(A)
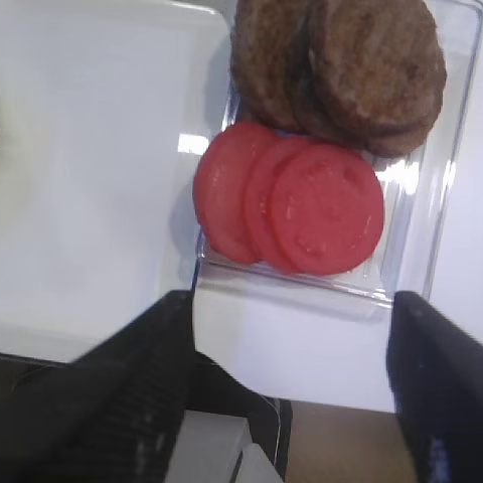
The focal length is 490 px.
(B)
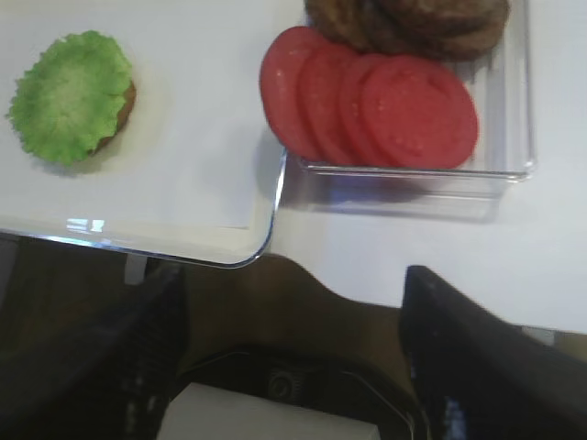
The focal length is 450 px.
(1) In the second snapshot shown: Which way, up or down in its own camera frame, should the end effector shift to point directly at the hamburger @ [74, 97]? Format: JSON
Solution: {"estimate": "up"}
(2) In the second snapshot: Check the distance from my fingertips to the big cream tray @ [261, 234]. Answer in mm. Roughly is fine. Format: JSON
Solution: {"estimate_mm": 194}
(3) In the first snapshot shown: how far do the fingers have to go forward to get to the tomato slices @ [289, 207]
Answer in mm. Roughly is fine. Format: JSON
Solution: {"estimate_mm": 156}
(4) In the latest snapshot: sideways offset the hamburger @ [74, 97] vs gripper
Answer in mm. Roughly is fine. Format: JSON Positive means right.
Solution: {"right_mm": -177}
